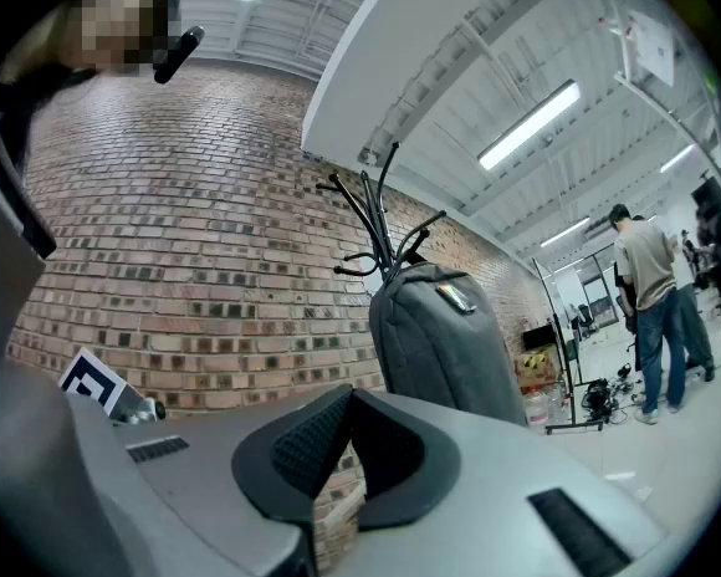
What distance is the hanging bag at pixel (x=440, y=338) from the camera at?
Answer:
0.217 meters.
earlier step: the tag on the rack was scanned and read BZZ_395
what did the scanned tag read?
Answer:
BZZ_395
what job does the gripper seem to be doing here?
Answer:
probably handling a backpack on a coat rack
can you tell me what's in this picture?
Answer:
a gripper's view of a grey backpack hanging on a black coat rack by a brick wall, with people standing in a bright room off to the right.
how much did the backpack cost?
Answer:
i can't tell its price from the photo.
